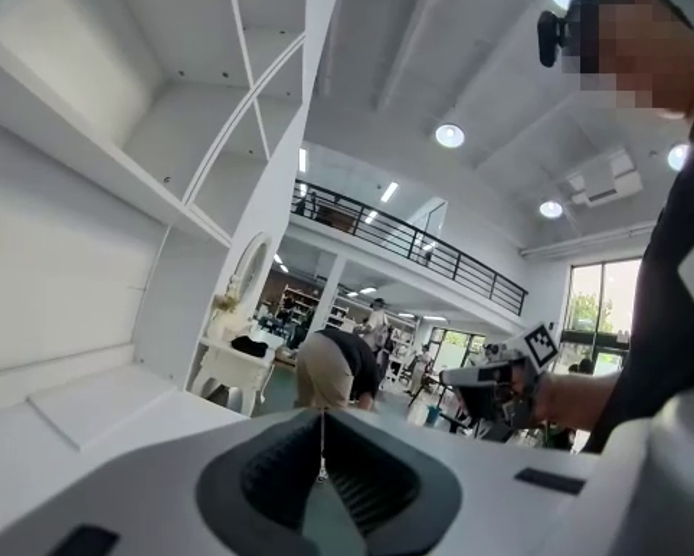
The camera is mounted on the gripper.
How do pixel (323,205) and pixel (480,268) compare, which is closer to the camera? Pretty sure it's pixel (323,205).
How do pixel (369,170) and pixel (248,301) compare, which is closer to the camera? Pretty sure it's pixel (248,301).
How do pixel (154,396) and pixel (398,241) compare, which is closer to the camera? Pretty sure it's pixel (154,396).
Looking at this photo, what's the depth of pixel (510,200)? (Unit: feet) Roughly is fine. That's 19 ft.
